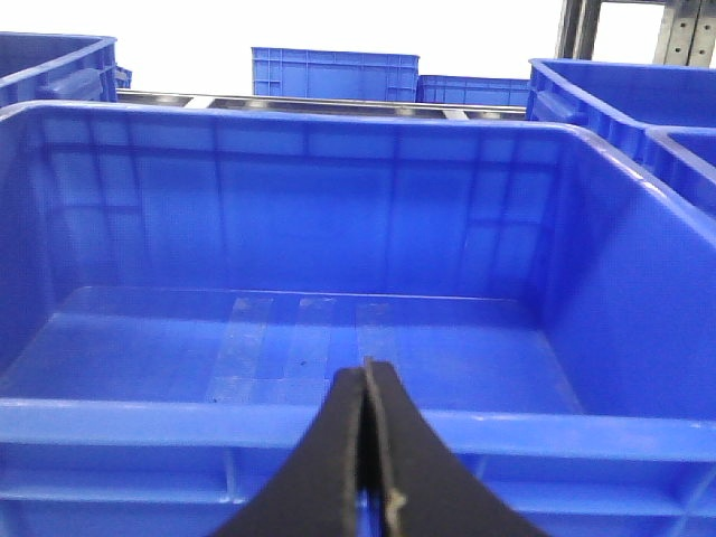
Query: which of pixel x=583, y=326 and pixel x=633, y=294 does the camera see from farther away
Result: Pixel x=583, y=326.
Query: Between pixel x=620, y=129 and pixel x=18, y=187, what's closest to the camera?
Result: Pixel x=18, y=187.
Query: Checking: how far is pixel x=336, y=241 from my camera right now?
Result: About 17.5 inches.
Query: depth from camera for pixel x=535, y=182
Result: About 16.6 inches.
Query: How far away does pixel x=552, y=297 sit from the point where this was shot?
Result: About 16.6 inches.
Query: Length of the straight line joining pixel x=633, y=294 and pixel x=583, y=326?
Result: About 2.5 inches.
